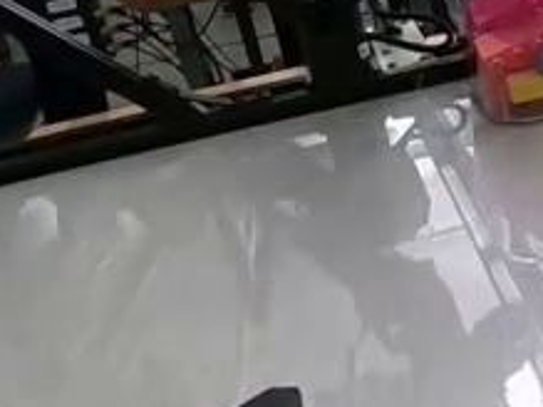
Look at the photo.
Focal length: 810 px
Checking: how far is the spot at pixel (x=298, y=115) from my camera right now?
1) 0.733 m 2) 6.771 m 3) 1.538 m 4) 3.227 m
1)
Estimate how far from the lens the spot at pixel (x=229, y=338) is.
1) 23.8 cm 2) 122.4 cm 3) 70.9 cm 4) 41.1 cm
4)
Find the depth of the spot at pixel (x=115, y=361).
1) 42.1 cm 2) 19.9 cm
1)
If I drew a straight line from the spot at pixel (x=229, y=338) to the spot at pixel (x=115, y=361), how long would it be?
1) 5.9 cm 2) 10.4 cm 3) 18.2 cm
1)
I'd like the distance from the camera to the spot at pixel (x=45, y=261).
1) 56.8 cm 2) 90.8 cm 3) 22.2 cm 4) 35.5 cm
1)
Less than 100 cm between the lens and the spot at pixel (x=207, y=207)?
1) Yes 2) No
1)
